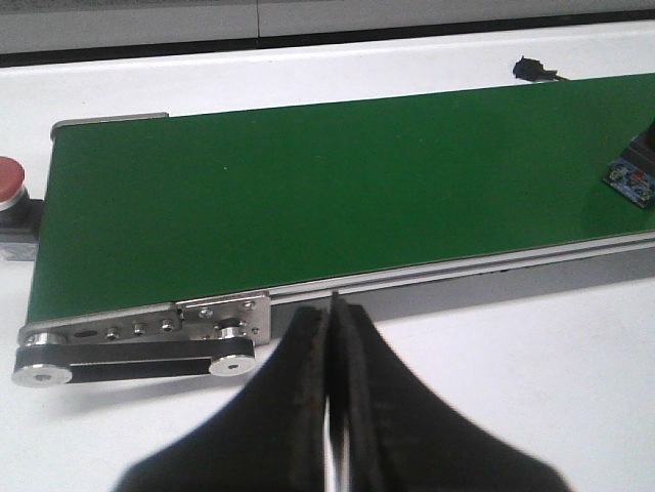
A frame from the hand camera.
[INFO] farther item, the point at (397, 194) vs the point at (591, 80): The point at (591, 80).
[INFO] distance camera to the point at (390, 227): 32 cm.
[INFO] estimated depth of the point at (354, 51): 53 cm.
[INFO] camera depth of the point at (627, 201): 34 cm.
